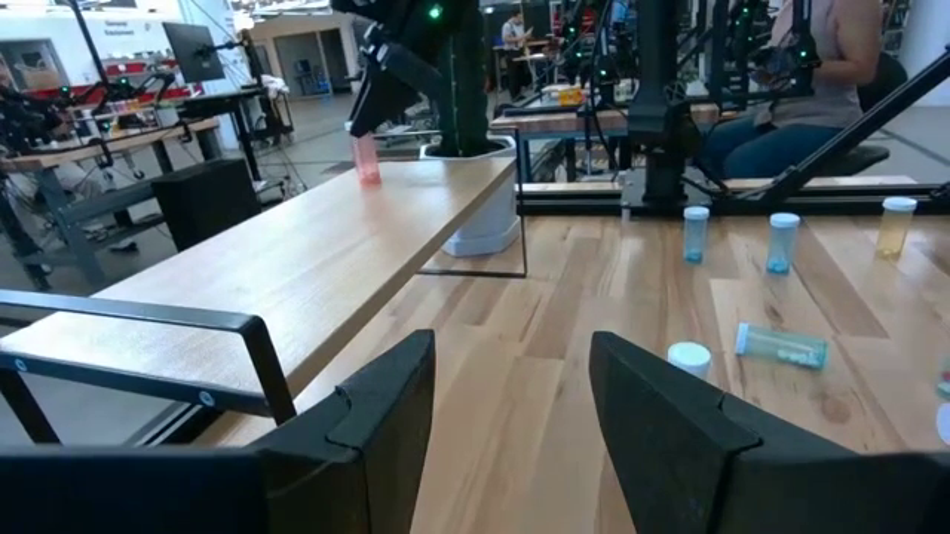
| side shift to align with the pink bottle located at <367, 160> | Left: 4.9 in. |
| camera range to the pink bottle located at <367, 160> | 19.3 in. |
